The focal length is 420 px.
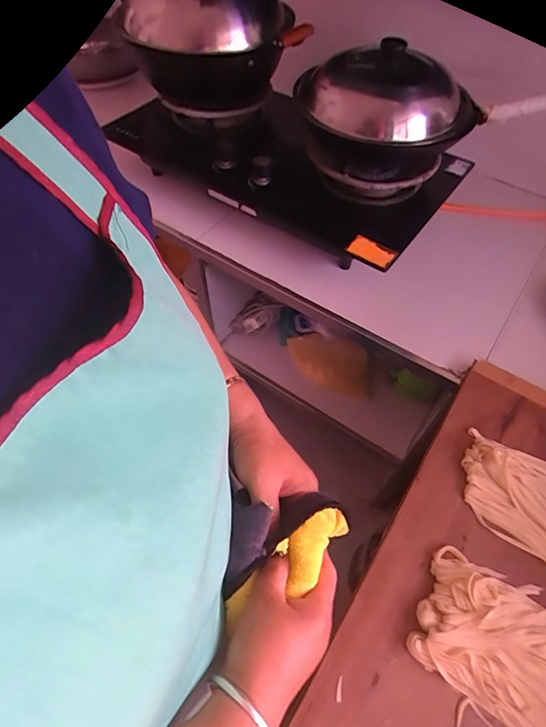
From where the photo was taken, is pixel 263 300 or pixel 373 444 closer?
pixel 373 444

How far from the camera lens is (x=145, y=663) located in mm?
163

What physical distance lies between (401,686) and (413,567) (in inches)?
4.62

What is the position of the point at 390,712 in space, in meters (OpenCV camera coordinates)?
(0.119, 0.354, 0.425)

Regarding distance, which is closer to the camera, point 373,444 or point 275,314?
point 373,444

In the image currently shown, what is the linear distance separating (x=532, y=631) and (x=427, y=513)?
0.153 metres

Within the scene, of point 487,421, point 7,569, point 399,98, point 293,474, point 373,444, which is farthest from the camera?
point 373,444

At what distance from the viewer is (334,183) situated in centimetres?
77.5

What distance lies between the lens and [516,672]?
0.431 m

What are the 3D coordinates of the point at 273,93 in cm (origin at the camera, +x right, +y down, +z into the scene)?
(0.2, -64.2, 99.5)

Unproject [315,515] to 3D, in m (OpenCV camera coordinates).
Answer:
(0.033, 0.119, 0.328)

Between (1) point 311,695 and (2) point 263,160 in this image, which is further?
(2) point 263,160

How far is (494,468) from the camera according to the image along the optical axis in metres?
0.551

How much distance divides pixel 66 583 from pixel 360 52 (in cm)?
90.4

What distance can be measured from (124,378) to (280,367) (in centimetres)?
100.3

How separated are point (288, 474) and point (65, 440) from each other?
0.224m

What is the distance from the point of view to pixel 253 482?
338 millimetres

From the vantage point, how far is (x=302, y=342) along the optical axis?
114.6 centimetres

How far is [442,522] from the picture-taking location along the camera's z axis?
53.0 cm

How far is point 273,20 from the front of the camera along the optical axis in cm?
76.9

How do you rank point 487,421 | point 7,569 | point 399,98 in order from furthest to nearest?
point 399,98, point 487,421, point 7,569

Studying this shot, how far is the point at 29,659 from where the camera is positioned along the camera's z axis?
0.126 meters

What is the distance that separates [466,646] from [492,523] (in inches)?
5.95
